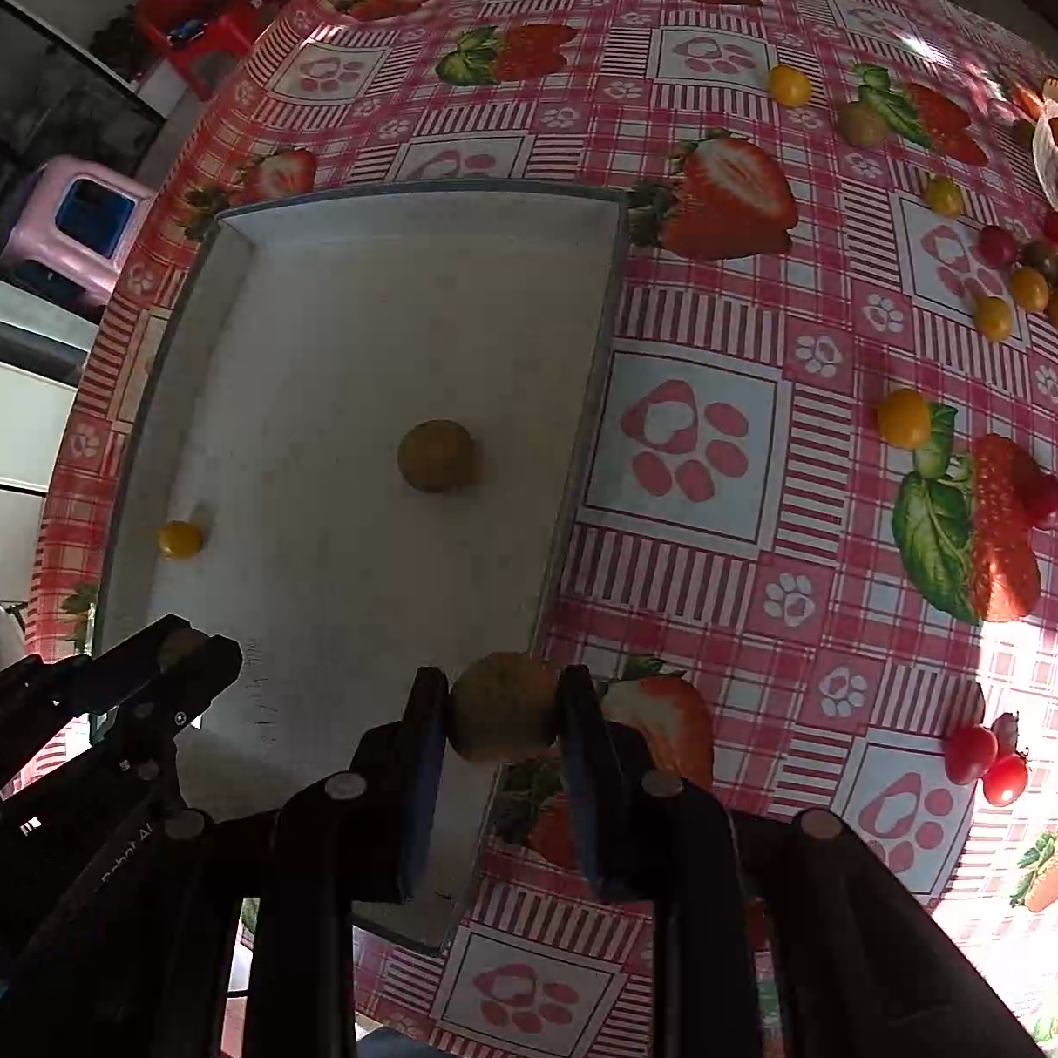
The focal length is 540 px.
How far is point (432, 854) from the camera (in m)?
0.19
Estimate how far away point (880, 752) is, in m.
0.15
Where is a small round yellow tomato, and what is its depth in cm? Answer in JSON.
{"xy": [902, 417], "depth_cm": 14.3}
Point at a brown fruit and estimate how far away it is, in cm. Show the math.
Pixel: (437, 460)
Endpoints: (397, 456), (475, 456)
Size in the image = 475 − 397 = 78 px
Physical size ≈ 2.7 cm
Depth = focal length × physical size ÷ size in the image = 540 × 2.7 ÷ 78 = 18.7 cm
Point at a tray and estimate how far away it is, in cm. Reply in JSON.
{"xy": [330, 322], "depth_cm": 22.1}
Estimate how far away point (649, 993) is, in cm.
16.0
